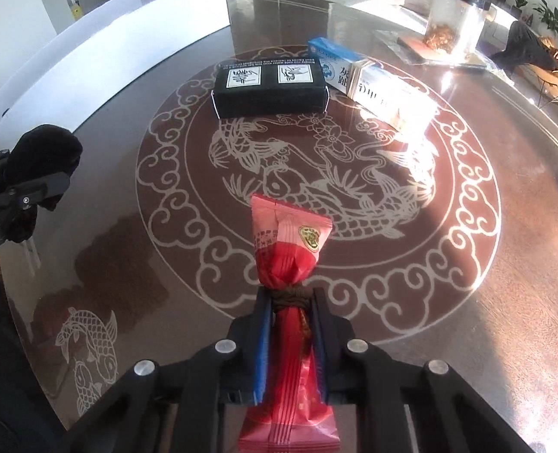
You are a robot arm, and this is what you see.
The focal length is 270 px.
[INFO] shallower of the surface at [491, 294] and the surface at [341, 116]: the surface at [491, 294]
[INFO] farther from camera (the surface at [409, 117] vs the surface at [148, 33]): the surface at [148, 33]
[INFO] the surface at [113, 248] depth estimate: 19.8 cm
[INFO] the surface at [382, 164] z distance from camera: 21.5 cm
